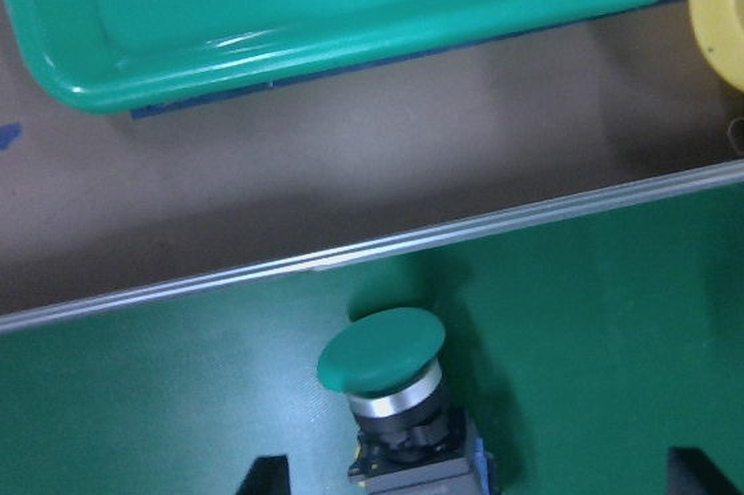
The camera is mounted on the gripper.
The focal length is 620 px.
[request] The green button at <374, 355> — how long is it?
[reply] 4.0 centimetres
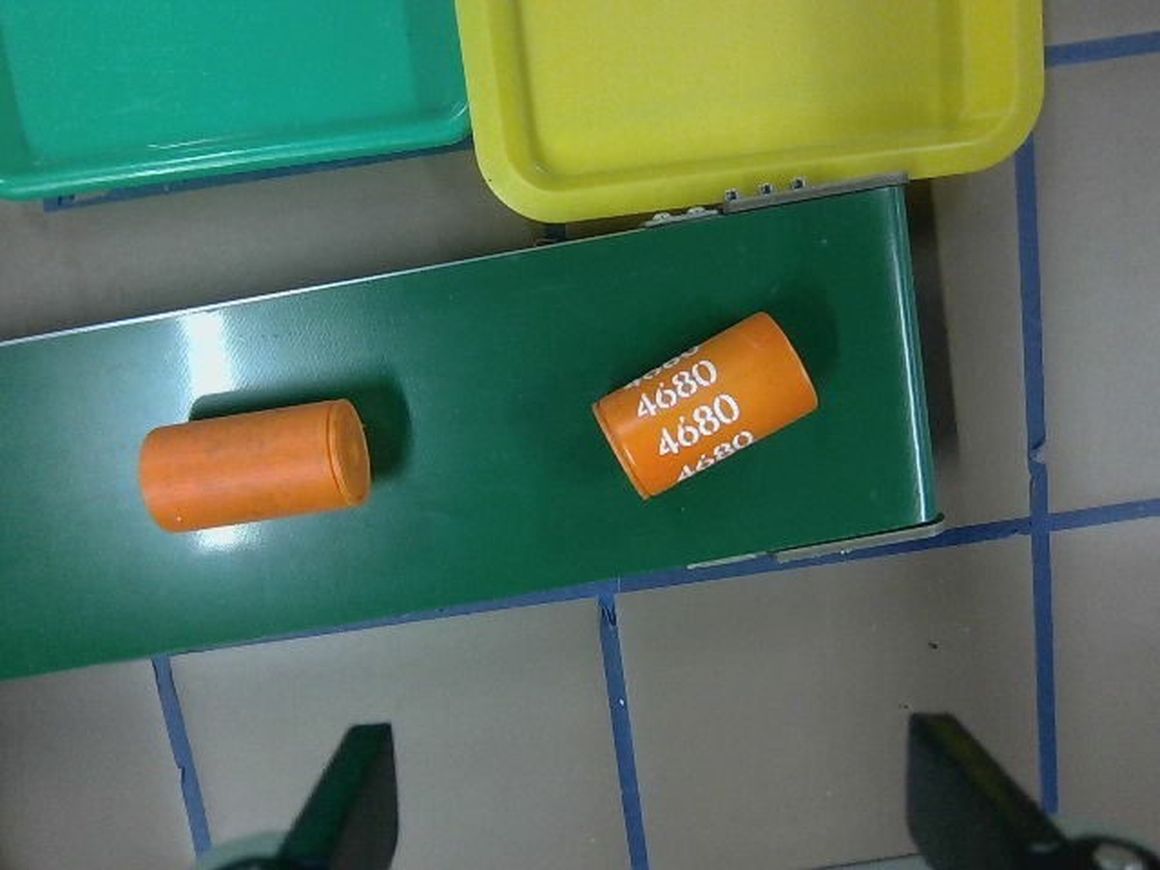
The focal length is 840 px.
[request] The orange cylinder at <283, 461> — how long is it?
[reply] 9.1 centimetres
